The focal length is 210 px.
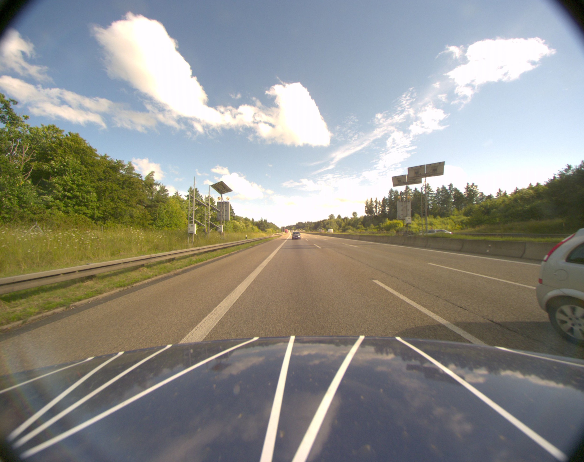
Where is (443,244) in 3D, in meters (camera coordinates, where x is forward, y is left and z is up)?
(14.91, -10.96, -0.85)

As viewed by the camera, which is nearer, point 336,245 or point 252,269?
point 252,269

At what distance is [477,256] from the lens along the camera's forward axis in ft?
13.3

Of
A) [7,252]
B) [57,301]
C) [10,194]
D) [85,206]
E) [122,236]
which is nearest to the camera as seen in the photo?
[57,301]

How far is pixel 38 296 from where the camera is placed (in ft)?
16.1

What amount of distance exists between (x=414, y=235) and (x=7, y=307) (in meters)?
23.0

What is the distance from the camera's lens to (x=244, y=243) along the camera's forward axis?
22.3 metres

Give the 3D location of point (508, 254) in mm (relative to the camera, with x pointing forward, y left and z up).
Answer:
(3492, -3665, -356)

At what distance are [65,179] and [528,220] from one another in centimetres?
7945

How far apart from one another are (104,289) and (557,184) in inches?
1626

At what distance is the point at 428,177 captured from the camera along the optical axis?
1881 cm

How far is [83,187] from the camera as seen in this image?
34.5 m

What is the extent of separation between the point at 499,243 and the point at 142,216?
208 feet

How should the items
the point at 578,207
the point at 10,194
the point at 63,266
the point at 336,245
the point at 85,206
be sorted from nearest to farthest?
the point at 63,266, the point at 336,245, the point at 578,207, the point at 10,194, the point at 85,206

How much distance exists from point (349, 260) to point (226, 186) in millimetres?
15249

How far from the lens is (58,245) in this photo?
366 inches

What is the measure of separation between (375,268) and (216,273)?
6711 mm

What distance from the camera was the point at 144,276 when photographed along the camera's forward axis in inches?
298

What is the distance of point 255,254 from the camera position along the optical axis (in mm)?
15728

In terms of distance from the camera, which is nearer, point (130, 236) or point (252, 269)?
point (252, 269)

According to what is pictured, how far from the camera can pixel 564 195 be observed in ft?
79.0

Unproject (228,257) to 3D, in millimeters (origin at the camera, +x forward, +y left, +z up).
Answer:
(13992, 4387, -1682)

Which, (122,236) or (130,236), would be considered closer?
(122,236)
